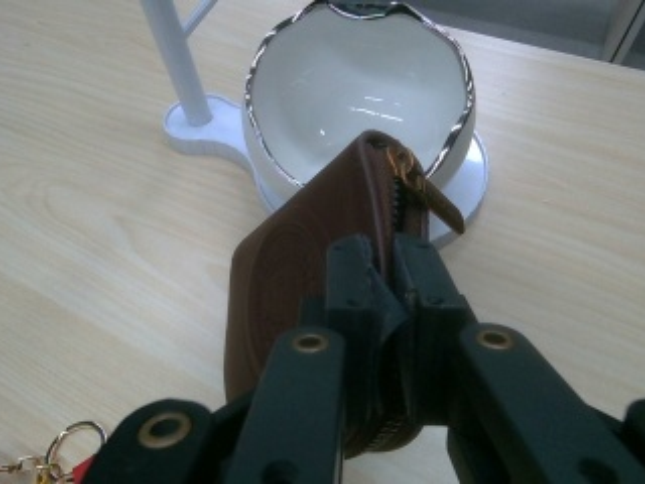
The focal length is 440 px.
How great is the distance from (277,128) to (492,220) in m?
0.155

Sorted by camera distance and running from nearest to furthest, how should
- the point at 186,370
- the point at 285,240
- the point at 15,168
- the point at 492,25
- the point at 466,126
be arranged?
the point at 285,240 < the point at 466,126 < the point at 186,370 < the point at 15,168 < the point at 492,25

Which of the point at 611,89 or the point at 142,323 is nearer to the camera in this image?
the point at 142,323

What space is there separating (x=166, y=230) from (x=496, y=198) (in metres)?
0.232

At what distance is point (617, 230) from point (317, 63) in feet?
0.733

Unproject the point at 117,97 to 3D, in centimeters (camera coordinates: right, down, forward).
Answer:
(-18.5, -13.1, 40.2)

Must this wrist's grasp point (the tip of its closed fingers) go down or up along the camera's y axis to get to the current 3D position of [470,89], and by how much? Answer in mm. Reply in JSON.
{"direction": "up", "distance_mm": 86}

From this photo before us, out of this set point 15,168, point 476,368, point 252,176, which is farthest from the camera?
point 15,168

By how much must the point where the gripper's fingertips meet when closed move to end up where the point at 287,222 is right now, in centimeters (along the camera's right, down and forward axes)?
(-2.7, -1.4, 6.4)

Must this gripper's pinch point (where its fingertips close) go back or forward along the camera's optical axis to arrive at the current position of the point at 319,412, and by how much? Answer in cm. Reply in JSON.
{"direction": "back", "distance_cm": 5.5}

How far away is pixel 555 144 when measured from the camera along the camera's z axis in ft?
1.098

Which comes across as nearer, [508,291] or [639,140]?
[508,291]

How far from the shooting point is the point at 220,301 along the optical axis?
271mm

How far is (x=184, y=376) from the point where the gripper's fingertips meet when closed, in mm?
174

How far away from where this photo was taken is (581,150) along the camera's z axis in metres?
0.329

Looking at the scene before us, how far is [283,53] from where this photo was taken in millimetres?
256

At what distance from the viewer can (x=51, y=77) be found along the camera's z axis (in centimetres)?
42.9

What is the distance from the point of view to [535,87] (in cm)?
37.6

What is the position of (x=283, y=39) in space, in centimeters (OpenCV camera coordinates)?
(-2.2, -11.6, 25.2)

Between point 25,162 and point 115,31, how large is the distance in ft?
0.654

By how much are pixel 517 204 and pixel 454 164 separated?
0.095 meters

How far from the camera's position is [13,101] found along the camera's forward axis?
409 mm

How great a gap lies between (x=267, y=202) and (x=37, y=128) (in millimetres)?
235

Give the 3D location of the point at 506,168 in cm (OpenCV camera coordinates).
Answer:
(13.8, -5.5, 32.2)

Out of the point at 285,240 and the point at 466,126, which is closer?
the point at 285,240

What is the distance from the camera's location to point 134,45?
1.494ft

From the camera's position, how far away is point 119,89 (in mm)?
409
